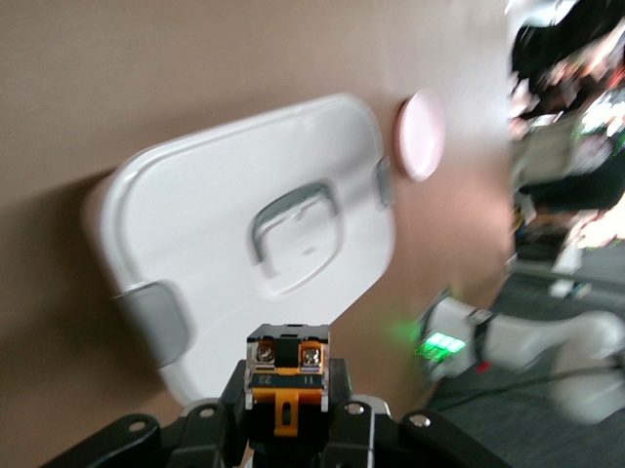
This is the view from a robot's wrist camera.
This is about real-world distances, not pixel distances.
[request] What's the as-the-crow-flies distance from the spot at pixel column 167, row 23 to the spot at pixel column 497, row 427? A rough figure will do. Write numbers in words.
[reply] One thousand sixty-three millimetres
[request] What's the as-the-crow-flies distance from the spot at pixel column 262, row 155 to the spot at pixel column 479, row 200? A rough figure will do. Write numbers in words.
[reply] Nine hundred eighty-nine millimetres
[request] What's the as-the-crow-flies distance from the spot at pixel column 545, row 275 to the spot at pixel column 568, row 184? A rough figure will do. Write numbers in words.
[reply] Seven hundred eleven millimetres
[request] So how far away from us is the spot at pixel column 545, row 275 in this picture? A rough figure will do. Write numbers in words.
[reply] One thousand four hundred sixteen millimetres
